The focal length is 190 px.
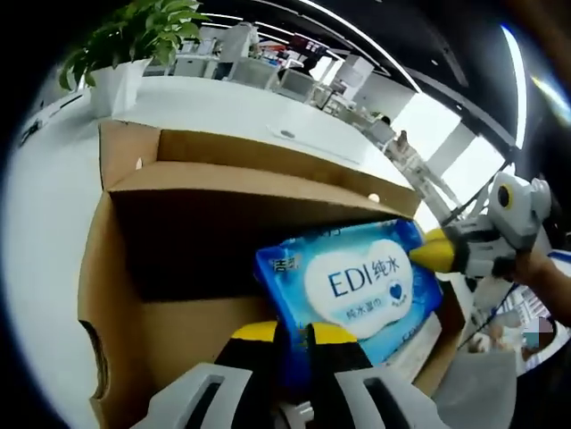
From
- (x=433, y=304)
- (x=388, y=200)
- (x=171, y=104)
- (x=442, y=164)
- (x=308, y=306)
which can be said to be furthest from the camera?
(x=442, y=164)

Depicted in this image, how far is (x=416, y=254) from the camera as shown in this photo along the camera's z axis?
165 mm

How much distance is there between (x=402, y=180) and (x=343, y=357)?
864 mm

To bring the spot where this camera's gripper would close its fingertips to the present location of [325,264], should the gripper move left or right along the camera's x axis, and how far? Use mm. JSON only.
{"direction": "right", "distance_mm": 25}

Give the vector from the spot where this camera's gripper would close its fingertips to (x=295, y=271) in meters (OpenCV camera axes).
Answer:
(0.003, -0.026, 0.007)

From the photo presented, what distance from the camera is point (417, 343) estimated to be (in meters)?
0.121

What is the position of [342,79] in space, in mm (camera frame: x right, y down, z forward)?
(812, -2726, 2377)

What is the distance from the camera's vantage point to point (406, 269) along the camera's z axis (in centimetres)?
15.7

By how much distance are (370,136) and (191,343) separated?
313.0cm

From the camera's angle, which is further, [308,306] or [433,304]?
[433,304]

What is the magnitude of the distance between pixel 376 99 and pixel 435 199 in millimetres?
4329

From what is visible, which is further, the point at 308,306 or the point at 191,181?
the point at 308,306

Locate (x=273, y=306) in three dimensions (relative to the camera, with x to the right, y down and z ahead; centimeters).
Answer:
(-1.4, 4.5, 11.7)

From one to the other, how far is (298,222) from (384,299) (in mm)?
93

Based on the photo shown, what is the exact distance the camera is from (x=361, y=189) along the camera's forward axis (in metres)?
0.289

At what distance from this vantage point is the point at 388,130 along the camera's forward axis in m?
2.396

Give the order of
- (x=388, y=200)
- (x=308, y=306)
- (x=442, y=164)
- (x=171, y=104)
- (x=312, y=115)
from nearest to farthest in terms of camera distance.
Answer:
(x=308, y=306) → (x=388, y=200) → (x=171, y=104) → (x=312, y=115) → (x=442, y=164)

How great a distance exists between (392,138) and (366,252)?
3.179m

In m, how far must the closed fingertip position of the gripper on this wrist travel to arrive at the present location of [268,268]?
0.032

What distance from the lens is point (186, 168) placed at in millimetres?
144

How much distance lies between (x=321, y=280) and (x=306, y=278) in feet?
0.037

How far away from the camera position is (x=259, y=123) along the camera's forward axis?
1.304ft

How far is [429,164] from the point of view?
334.9cm

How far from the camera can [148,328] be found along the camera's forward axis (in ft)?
0.311

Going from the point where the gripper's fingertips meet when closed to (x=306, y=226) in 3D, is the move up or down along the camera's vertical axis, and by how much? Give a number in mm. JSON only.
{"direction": "up", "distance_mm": 57}

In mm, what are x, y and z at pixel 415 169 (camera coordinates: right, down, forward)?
(2806, -1557, 3589)
